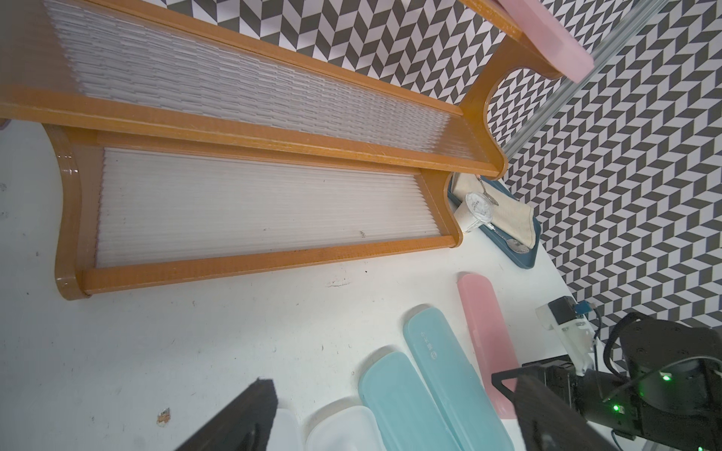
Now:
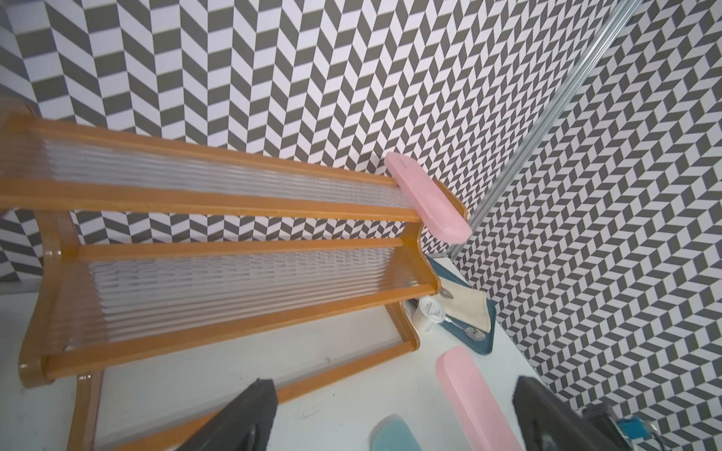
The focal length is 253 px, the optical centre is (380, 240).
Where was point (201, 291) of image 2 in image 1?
[211, 79]
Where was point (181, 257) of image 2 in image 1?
[181, 30]
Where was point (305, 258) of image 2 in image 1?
[346, 89]
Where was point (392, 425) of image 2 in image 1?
[428, 313]
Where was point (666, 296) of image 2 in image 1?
out of view
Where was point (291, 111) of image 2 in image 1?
out of view
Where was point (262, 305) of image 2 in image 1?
[294, 121]
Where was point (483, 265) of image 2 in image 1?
[534, 180]
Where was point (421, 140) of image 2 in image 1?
out of view
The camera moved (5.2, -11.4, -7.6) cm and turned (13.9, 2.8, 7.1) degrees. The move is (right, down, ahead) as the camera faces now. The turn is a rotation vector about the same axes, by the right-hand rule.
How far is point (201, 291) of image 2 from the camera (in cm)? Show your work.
Same point in image 1: (211, 79)
Lens distortion: small, but non-square pixels can throw off triangulation
Depth by eye ~ 30.7 cm
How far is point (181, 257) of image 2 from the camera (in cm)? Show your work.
Same point in image 1: (181, 30)
Lens distortion: small, but non-square pixels can throw off triangulation
Depth by eye ~ 32.6 cm
